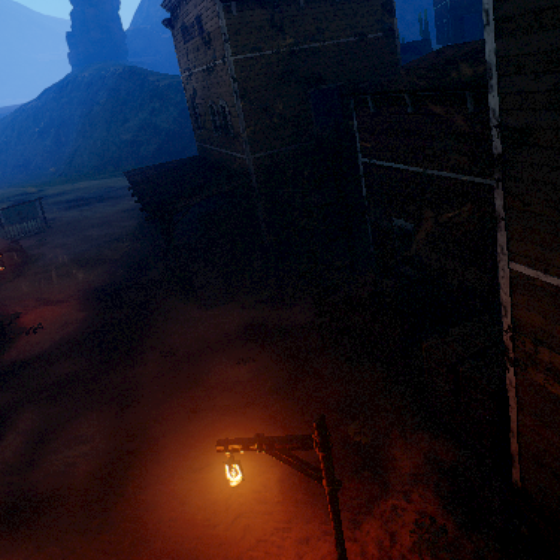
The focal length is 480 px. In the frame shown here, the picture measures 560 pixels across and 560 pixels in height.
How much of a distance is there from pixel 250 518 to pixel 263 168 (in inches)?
526

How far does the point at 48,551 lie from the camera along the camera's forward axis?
10.3 meters

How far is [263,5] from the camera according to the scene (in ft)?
57.4

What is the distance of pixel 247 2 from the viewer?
17.2 metres

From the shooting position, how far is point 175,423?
42.8 ft

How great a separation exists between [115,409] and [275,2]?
1555 centimetres

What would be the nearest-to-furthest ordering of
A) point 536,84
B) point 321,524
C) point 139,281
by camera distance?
1. point 536,84
2. point 321,524
3. point 139,281

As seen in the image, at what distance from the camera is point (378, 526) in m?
9.45

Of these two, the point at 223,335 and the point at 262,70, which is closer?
the point at 223,335

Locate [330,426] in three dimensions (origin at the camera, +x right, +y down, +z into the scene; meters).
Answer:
(1.19, 3.32, 11.93)

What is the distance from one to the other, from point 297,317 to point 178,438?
589cm

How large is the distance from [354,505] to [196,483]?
11.3 feet

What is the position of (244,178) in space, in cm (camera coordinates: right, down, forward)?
(-151, -432, 1958)

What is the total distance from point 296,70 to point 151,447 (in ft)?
48.3

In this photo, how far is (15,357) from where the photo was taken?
17938mm

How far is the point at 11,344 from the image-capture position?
62.4 feet

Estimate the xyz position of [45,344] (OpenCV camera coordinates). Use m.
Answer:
(-8.72, 2.23, 18.50)

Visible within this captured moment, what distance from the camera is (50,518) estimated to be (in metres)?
11.1

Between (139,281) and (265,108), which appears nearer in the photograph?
(265,108)

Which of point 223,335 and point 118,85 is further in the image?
point 118,85

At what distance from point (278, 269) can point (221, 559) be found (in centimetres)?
1273

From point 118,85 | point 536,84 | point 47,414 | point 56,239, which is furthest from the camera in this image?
point 118,85

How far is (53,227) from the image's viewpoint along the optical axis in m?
36.1
